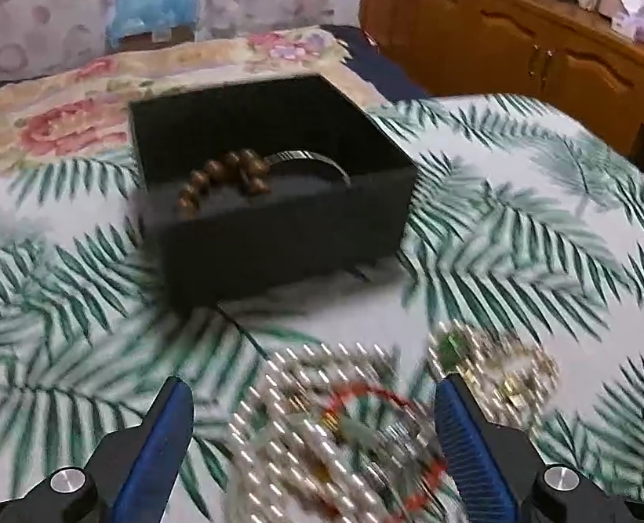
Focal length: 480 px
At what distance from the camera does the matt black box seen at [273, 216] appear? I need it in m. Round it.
That's 0.21 metres.
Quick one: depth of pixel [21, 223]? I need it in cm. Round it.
Somewhere near 26 centimetres.
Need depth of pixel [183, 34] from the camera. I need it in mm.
That's 1678 millimetres.
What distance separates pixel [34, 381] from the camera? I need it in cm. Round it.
It's about 19 centimetres away.
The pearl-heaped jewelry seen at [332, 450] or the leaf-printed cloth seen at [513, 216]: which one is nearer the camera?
the pearl-heaped jewelry
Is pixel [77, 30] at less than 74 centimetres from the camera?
No.
